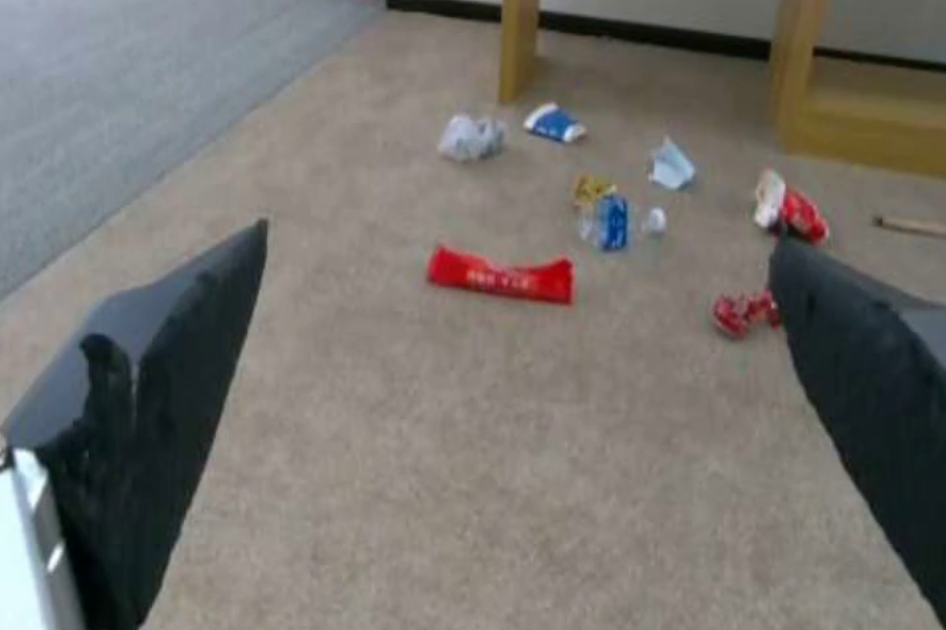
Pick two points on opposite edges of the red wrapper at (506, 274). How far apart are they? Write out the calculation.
True span ≈ 23.2 cm
Opposite edges: (427, 266), (572, 282)
Apparent span = √((572 - 427)² + (282 - 266)²) = 146 px
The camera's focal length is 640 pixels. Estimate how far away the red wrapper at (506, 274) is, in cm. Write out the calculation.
Distance = focal length × true span / apparent span = 640 × 23.2 / 146 = 101.7 cm
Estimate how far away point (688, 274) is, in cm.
108.8
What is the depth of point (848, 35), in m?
1.913
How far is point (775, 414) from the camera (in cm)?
85.0
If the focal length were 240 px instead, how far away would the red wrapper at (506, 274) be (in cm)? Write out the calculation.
Distance = focal length × true span / apparent span = 240 × 23.2 / 146 = 38.1 cm
